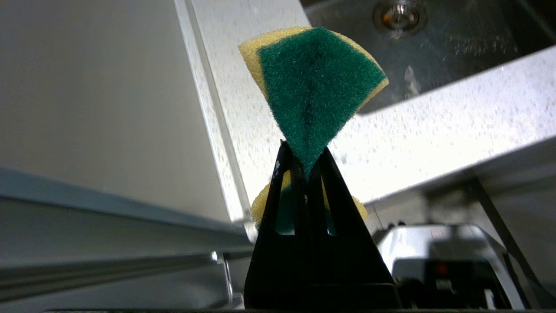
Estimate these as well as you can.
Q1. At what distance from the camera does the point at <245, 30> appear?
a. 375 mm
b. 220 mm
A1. a.

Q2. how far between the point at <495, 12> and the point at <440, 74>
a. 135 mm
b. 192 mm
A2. b.

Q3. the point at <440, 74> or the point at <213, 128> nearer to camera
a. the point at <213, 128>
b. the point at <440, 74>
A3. a.

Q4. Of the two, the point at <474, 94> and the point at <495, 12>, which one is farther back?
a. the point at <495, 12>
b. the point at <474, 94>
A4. a.

